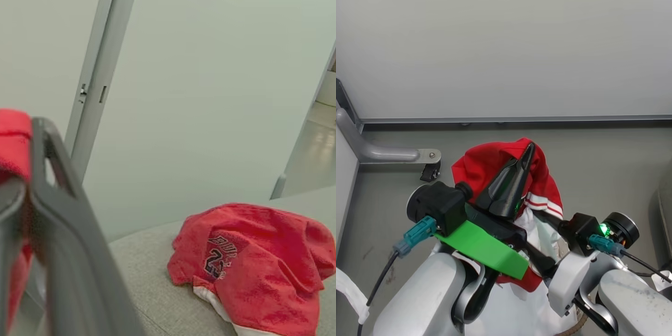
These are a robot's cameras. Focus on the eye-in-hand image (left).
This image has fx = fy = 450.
From this vantage point, how far off is the point at (235,72) (centimeters)?
about 118.1 cm
Could you work out the distance between the point at (235,72) and the point at (84,63) (centimeters)?
about 50.1 cm
Estimate how far from the lens the point at (155,97) is. Give it in centimeters.
about 97.9 cm
Guess how far the point at (241,100) is from the lens. Give it in centimeters.
about 126.6 cm
Need depth of the point at (282,129) from the camera. Give it in centimeters.
about 152.4 cm
